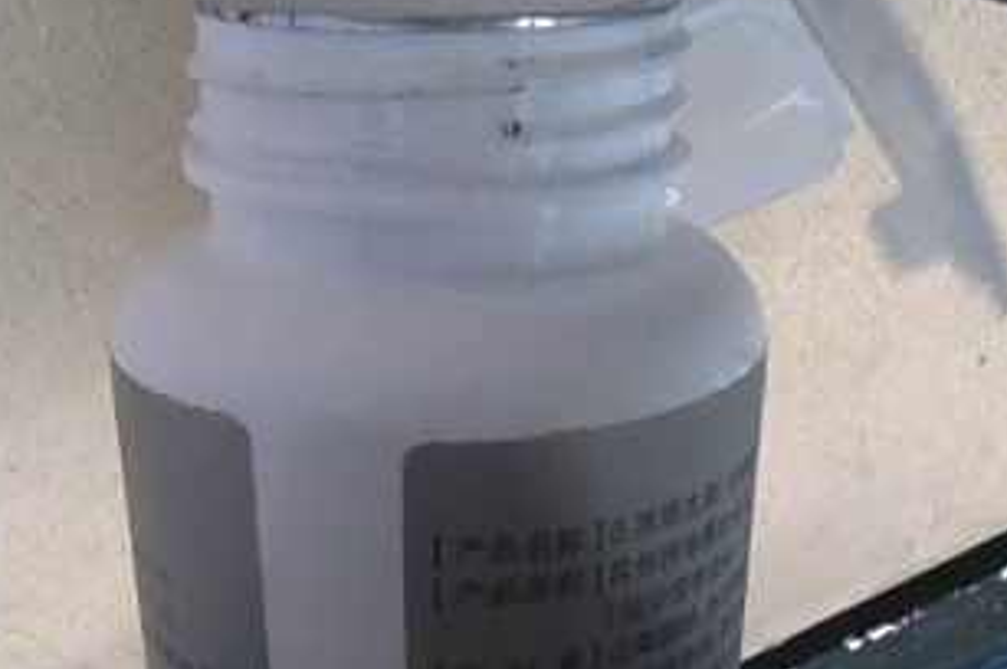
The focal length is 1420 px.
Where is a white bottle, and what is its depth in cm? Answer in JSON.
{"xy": [444, 342], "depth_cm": 9.0}
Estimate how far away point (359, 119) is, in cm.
8.8
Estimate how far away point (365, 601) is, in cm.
9.5
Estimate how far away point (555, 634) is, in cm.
9.6
